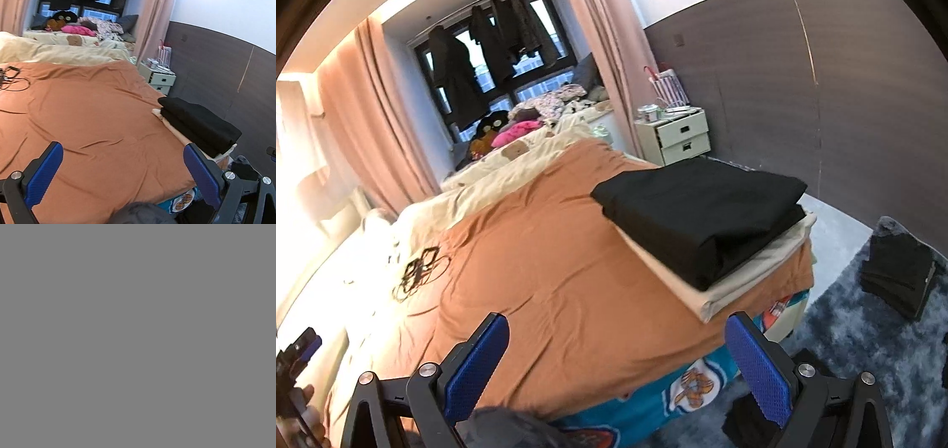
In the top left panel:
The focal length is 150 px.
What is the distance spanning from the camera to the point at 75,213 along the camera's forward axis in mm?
263

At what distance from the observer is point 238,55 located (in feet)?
4.15

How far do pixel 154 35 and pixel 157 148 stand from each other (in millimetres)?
1601

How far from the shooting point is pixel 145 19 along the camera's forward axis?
1661mm

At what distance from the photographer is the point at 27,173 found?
6.6 cm

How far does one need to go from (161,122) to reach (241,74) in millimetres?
1174

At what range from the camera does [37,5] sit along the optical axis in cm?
149.1

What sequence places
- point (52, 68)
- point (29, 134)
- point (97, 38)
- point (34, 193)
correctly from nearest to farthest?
point (34, 193) → point (29, 134) → point (52, 68) → point (97, 38)

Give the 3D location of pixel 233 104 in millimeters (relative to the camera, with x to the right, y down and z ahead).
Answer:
(1005, -63, 1384)

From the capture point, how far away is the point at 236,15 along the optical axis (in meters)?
1.16

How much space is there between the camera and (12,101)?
50.8 cm

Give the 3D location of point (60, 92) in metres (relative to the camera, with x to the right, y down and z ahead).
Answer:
(-0.394, -0.097, 0.704)

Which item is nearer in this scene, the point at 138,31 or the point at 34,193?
the point at 34,193

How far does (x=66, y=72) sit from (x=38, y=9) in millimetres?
1845

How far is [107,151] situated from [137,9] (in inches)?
93.31

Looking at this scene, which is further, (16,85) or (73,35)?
(73,35)

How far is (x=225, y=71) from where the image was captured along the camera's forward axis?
1.42m

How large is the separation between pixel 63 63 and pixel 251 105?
172.3 centimetres

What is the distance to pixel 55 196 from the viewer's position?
0.914ft

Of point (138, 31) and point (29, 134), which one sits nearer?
point (29, 134)

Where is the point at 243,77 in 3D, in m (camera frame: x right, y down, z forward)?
(1.081, -0.323, 1.265)

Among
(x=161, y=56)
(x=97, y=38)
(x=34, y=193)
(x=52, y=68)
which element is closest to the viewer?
(x=34, y=193)

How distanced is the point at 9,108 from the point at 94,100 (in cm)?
41.2
